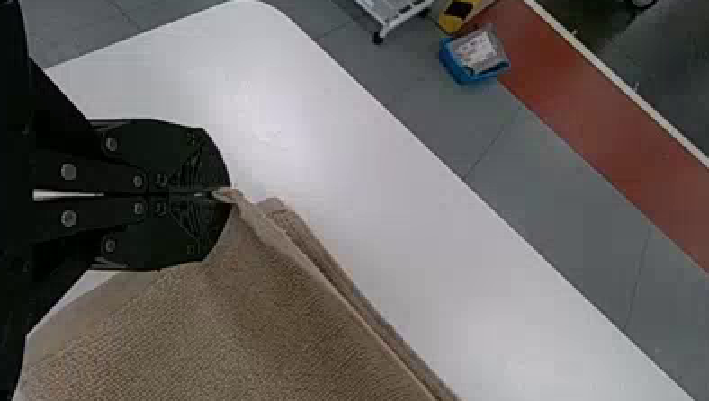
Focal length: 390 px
Q: Is the towel at column 240, row 320 out past 37 cm from the camera? Yes or no?
A: no
Q: How do the surface at column 342, row 72 and the surface at column 560, row 142 compare, which is closer to the camera?
A: the surface at column 342, row 72
Q: What distance separates the surface at column 418, row 222 from the camera?
A: ~31.4 cm
